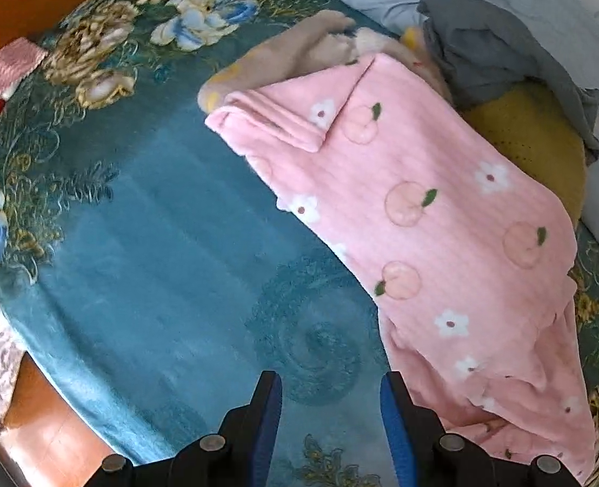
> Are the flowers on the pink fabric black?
No, they're white.
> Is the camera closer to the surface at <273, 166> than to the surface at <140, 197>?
yes
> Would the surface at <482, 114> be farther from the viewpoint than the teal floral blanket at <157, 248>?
no
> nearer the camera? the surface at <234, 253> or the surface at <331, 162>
It's the surface at <331, 162>.
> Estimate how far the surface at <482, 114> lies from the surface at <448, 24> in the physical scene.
Just about 12.9 cm.
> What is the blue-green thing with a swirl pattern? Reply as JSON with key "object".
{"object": "floral blanket or bed cover"}
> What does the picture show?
A gripper is over a teal floral cover, on which lies a pink blanket with a fruit and flower print, with other fabrics bunched nearby.
